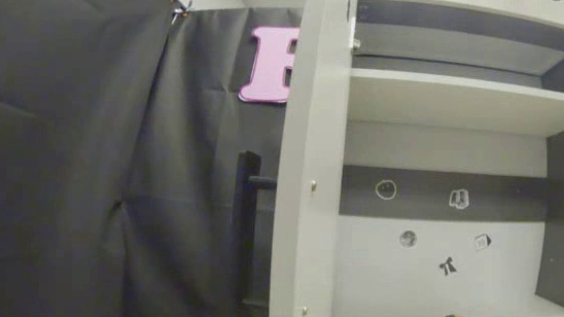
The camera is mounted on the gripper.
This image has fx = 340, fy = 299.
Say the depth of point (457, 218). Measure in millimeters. I'd say 574 millimeters.
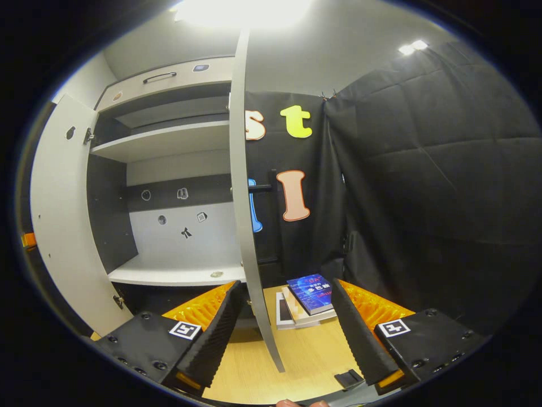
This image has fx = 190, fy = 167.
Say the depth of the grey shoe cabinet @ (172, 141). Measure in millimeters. I'd say 399 millimeters.
